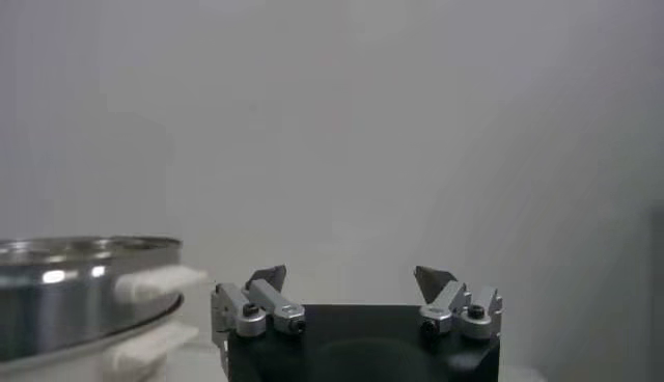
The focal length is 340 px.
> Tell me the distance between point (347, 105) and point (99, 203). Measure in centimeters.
54
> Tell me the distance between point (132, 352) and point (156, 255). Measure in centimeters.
9
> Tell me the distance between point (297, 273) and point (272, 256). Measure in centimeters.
6
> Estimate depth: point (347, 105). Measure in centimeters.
63
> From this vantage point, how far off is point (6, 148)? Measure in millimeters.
716
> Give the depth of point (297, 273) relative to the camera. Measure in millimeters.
633
